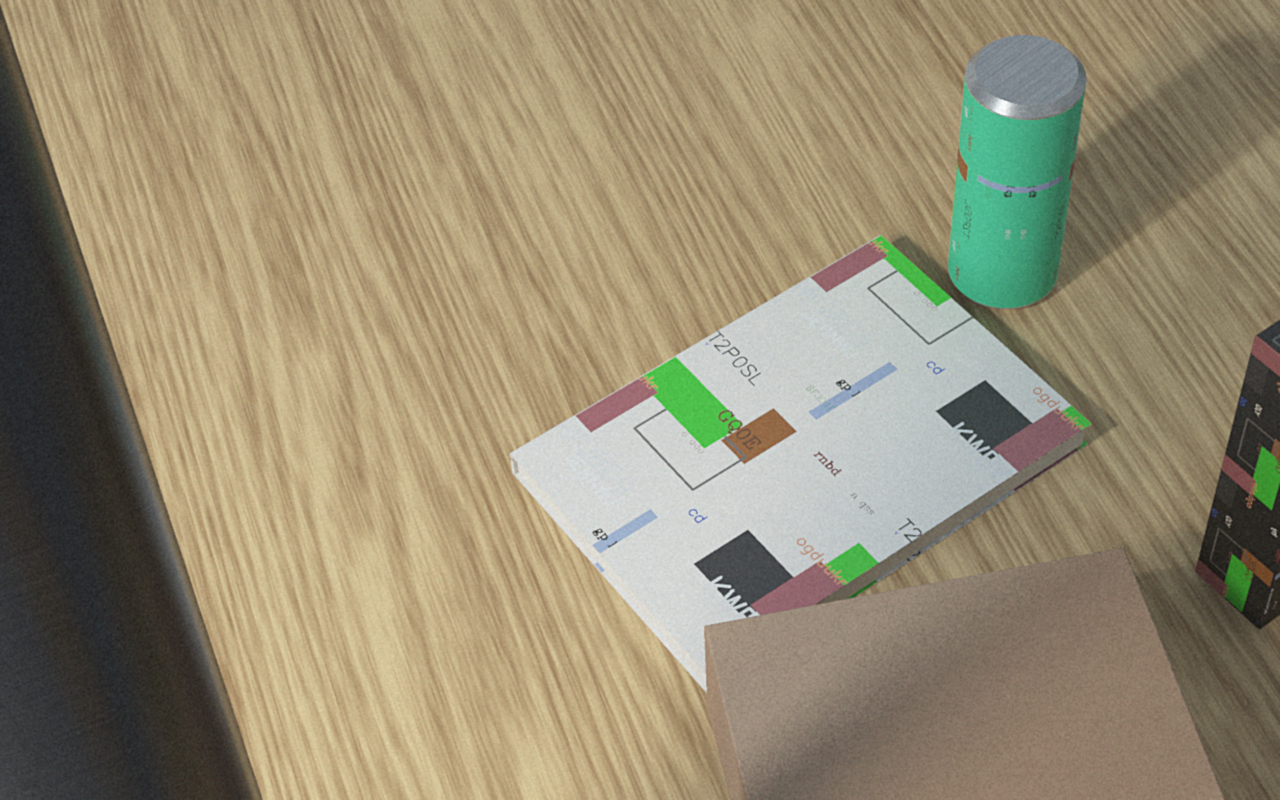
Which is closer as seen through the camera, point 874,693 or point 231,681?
point 874,693

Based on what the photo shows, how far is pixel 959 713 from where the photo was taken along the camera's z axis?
0.88 metres

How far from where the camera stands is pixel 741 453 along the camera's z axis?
1.03 meters

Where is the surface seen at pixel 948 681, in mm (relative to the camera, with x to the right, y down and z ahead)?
(121, 110, 893)

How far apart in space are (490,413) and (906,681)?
268 mm

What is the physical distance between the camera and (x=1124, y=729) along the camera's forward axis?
87.6cm

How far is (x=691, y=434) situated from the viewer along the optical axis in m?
1.03

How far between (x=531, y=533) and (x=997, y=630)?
22.6cm

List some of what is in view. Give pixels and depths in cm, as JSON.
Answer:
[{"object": "book", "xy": [798, 451], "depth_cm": 102.7}]

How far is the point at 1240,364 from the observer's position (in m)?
1.07

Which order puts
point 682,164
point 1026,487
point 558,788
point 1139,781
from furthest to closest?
point 682,164, point 1026,487, point 558,788, point 1139,781

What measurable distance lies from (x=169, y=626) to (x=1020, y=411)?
0.57 meters

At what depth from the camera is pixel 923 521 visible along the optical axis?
39.35 inches

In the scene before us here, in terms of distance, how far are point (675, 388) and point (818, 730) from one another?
0.731ft

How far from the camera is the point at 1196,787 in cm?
85.9

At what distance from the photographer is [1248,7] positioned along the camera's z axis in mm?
1220

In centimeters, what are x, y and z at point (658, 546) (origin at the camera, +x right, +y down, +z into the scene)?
(0.8, 6.4, 99.7)
